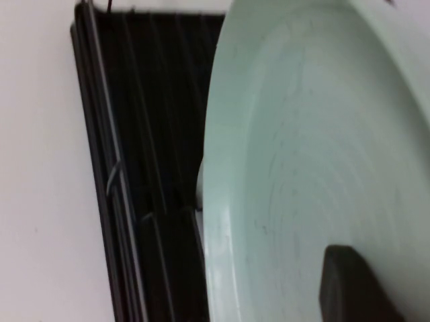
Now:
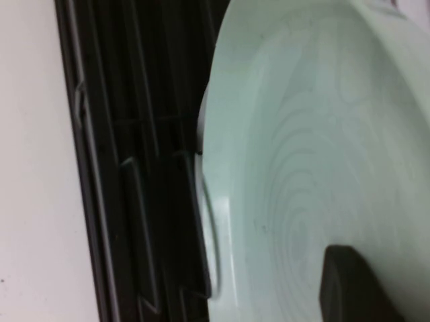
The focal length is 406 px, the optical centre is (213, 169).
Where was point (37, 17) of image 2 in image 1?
[71, 118]
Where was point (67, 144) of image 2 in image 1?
[95, 214]
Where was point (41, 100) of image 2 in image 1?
[75, 180]
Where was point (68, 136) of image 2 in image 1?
[96, 207]
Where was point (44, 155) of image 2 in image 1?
[77, 224]
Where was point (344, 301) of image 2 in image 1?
on the gripper
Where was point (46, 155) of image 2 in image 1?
[79, 223]
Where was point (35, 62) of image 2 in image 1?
[71, 151]
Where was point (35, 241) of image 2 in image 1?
[70, 294]
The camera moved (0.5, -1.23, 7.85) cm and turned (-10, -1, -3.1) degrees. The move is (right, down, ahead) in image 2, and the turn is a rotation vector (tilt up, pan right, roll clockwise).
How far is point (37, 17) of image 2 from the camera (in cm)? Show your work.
Match in image 1: (71, 118)
Lens distortion: small
Without the rotation = (71, 118) rotated by (10, 1, 3.1) degrees = (78, 36)
Parallax in x = 78 - 37 = 41 px
Pixels from centre = 78 - 213 = -135 px
Depth = (focal length * move right - pixels from centre * move ahead) / parallax = (406 * 0.5 - (-135) * 7.85) / 41 = (203 - (-1059.75)) / 41 = 1262.75 / 41 = 30.8 cm
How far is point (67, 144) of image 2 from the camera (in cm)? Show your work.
Match in image 1: (95, 214)
Lens distortion: small
Without the rotation = (95, 214) rotated by (10, 1, 3.1) degrees = (103, 137)
Parallax in x = 103 - 67 = 36 px
Pixels from centre = 103 - 213 = -110 px
Depth = (focal length * move right - pixels from centre * move ahead) / parallax = (406 * 0.5 - (-110) * 7.85) / 36 = (203 - (-863.5)) / 36 = 1066.5 / 36 = 29.6 cm
